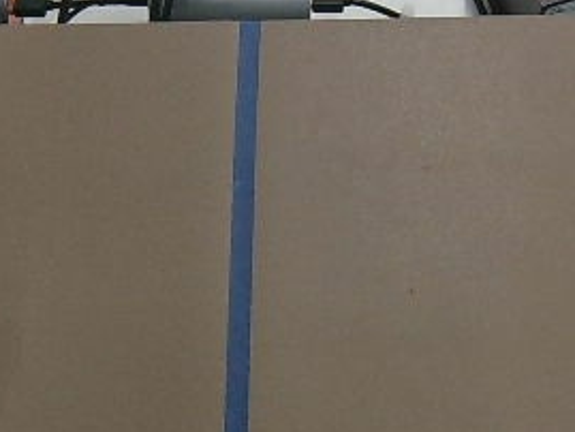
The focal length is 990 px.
What's the distance to the spot at pixel (244, 45) from the camera position?
A. 476 millimeters
B. 108 millimeters
C. 999 millimeters
D. 227 millimeters
A.
Looking at this photo, is the spot at pixel (492, 420) farther from the camera than the spot at pixel (159, 41)?
A. No
B. Yes
A.
Give an estimate of the distance between the spot at pixel (159, 41) and the spot at pixel (477, 294).
A. 193 millimeters
B. 114 millimeters
A.
Which is the closer of the two, the spot at pixel (118, 3) or the spot at pixel (558, 84)?
A. the spot at pixel (118, 3)
B. the spot at pixel (558, 84)
B.
